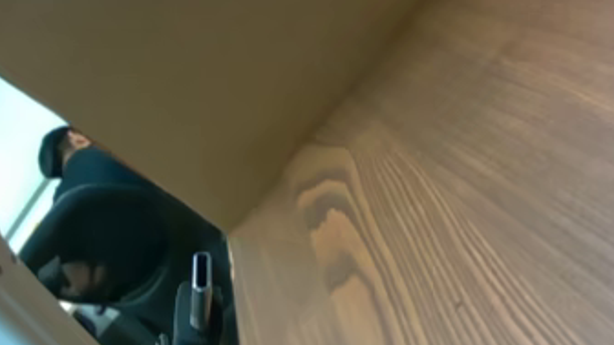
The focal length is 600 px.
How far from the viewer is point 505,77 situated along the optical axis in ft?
1.960

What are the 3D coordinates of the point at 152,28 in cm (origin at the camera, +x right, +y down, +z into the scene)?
(-21.4, -20.0, 79.3)

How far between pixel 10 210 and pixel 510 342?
244.3 cm

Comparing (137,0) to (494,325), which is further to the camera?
(137,0)

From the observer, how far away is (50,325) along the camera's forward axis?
1.077 feet

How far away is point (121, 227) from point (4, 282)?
3.537ft

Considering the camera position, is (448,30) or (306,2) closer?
(448,30)

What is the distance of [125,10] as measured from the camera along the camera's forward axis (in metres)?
0.780

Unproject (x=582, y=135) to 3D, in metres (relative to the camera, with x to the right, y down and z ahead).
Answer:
(0.196, -0.027, 0.477)

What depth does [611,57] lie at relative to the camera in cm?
50.0

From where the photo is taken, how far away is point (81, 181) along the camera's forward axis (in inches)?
54.25

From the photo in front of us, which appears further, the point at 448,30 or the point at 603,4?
the point at 448,30

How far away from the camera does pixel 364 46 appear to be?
0.847m

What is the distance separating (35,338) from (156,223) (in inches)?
42.15

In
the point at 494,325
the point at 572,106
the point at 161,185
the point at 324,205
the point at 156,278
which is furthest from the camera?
the point at 156,278

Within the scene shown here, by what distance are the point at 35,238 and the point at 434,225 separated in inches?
42.95

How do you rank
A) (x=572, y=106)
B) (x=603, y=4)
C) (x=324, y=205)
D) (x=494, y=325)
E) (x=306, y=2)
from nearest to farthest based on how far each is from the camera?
(x=494, y=325) < (x=572, y=106) < (x=603, y=4) < (x=324, y=205) < (x=306, y=2)

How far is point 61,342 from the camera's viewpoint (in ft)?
1.083

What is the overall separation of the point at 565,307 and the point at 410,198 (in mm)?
218

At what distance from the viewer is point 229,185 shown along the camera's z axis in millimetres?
902

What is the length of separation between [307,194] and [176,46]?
0.273 meters

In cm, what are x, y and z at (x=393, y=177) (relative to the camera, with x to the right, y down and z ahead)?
(8.6, 0.5, 64.7)

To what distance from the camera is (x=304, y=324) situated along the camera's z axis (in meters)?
0.618
